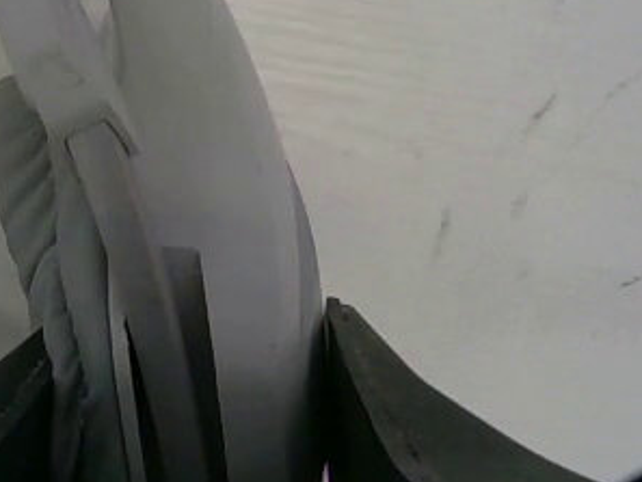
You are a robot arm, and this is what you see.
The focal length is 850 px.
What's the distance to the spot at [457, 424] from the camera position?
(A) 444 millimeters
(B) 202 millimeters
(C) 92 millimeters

C

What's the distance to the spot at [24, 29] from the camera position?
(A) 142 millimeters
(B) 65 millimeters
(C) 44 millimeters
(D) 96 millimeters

D

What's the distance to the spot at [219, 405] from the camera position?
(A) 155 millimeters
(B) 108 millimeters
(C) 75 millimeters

B

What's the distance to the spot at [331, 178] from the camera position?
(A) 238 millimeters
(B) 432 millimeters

A

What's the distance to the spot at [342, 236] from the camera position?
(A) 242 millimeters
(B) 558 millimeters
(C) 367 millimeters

A

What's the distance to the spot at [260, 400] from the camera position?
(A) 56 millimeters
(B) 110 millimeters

B

